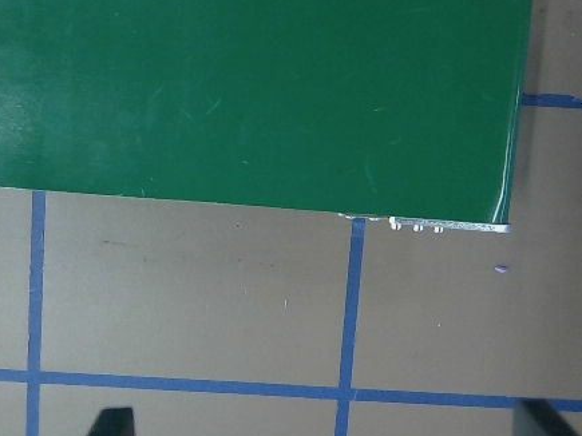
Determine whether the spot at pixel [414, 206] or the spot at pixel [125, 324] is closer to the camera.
The spot at pixel [414, 206]
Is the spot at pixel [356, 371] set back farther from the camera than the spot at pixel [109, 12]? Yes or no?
Yes
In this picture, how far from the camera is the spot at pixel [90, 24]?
381 millimeters
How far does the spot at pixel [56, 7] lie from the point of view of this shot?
378 millimeters
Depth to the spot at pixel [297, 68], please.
390 millimeters
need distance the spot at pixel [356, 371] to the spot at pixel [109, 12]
322 millimeters
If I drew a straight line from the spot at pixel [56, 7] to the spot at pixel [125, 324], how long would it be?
241 millimeters
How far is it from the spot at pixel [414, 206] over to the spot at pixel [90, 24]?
237 millimeters
